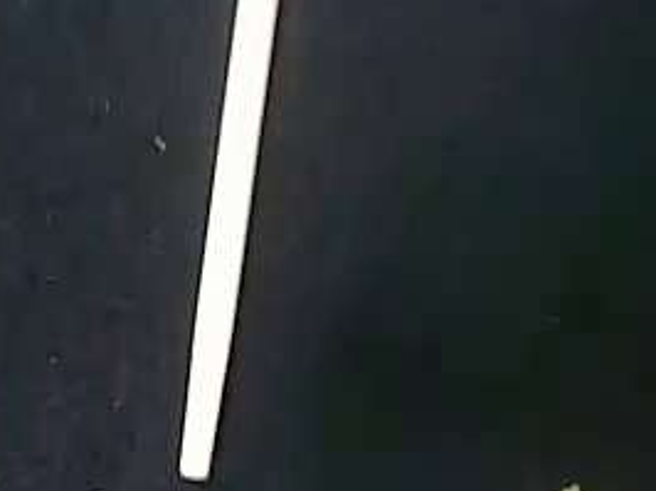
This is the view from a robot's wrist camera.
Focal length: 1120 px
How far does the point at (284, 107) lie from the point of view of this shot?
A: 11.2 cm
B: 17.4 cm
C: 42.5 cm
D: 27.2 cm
B
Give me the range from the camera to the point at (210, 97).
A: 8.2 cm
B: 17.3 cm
B
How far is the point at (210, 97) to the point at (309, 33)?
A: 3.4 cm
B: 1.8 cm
B
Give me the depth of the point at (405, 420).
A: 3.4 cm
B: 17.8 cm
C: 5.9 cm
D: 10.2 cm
B
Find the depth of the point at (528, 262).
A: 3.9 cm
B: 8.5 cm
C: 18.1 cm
C
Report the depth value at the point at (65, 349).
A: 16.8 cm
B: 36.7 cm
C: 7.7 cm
A
